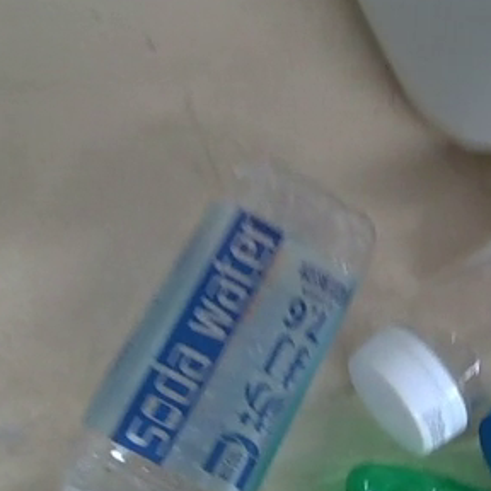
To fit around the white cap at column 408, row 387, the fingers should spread 1.6 in.
